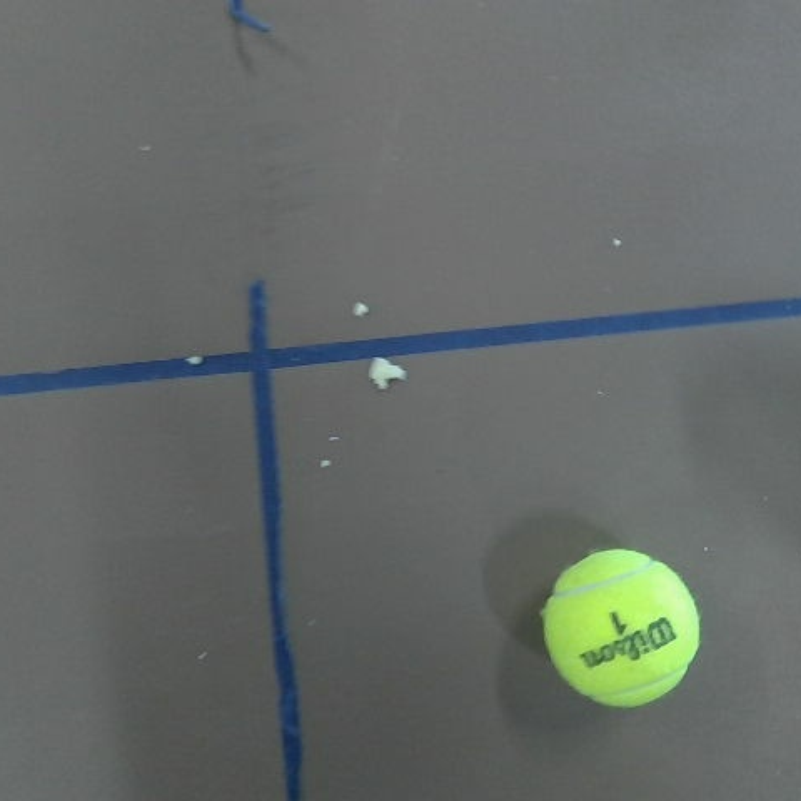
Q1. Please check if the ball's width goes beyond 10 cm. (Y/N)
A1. N

